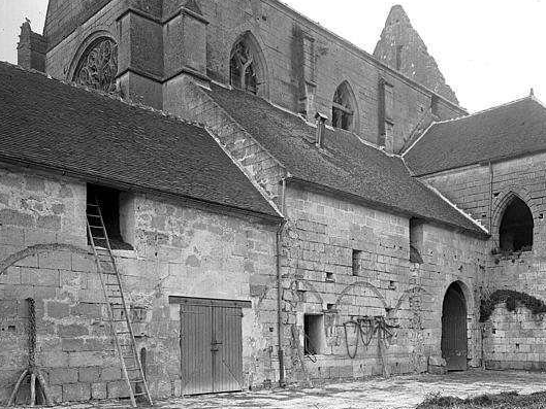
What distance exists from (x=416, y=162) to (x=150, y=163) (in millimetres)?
14024

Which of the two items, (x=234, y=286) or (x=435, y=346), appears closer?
(x=234, y=286)

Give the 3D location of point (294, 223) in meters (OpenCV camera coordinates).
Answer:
(0.50, 0.42, 15.61)

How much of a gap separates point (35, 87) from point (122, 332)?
5554 millimetres

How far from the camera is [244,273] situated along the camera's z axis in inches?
567

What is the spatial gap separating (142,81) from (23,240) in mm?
8848

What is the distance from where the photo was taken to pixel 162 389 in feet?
40.3

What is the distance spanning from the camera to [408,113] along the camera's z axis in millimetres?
28148

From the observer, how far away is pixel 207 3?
20174 mm

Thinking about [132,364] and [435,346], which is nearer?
[132,364]

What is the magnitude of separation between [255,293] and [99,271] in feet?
13.1

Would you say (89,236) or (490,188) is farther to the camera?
(490,188)

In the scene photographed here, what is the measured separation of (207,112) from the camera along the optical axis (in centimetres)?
1753

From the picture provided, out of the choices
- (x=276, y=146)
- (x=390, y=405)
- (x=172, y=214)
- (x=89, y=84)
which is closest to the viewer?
(x=390, y=405)

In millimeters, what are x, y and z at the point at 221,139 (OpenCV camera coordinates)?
(-1278, -1616, 16977)

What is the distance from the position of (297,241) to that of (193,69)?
6088 mm

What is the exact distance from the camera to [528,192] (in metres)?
21.1

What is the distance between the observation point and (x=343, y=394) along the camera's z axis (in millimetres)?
13097

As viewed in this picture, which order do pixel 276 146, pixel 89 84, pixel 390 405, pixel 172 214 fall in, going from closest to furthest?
pixel 390 405 < pixel 172 214 < pixel 276 146 < pixel 89 84

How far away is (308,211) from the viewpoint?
1600cm

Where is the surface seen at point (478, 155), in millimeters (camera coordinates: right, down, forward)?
(6941, -1673, 22770)

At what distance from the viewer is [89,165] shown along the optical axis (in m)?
12.0

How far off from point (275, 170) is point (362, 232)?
10.9 ft
